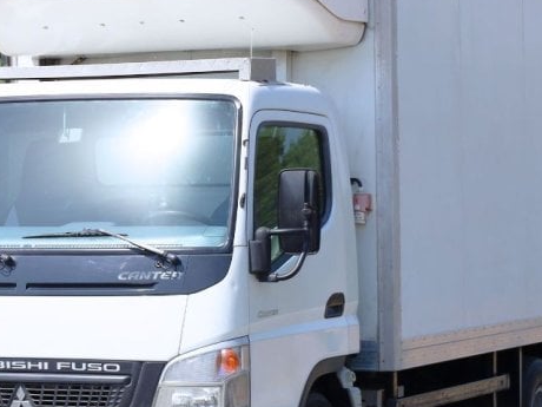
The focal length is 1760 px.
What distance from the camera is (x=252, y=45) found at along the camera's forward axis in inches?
374

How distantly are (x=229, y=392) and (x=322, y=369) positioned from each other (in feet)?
3.20

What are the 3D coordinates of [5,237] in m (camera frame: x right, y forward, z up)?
(-1.30, 8.61, -0.17)

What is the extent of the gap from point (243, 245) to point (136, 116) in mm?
927

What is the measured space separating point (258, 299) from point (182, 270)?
1.38 ft

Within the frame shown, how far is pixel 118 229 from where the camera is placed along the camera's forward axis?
333 inches

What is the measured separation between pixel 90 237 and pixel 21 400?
0.84 meters

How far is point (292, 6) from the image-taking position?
9.17 metres

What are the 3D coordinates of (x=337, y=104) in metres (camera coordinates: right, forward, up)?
(0.36, 9.59, 0.54)

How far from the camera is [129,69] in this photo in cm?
918

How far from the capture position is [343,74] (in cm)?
960

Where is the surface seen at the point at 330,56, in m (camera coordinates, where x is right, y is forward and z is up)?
(0.32, 9.65, 0.80)

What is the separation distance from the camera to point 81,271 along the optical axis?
27.3ft

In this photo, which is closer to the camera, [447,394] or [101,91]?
[101,91]

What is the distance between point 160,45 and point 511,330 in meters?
3.18

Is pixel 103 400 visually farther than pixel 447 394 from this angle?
No

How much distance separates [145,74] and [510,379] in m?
3.80

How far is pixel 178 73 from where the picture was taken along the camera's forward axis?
921 centimetres

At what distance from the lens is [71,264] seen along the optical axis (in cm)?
835

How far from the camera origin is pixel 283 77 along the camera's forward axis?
959cm
